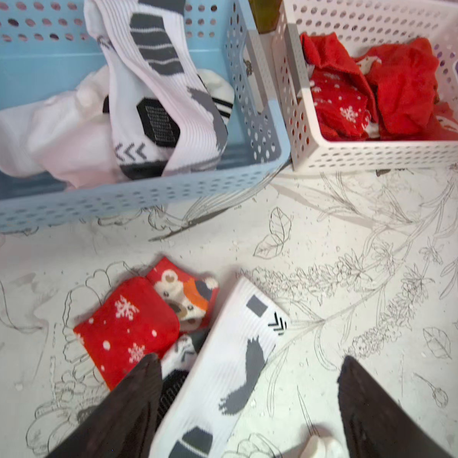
**Question:** Which sits nearest the claw tips: the red snowflake sock at column 127, row 328 or the white basket at column 400, row 154?
**Answer:** The closer one is the red snowflake sock.

**Question:** What is the current distance between the fingertips and the blue basket at column 95, row 202? I need it in m. Round it.
**Answer:** Around 0.20 metres to the blue basket at column 95, row 202.

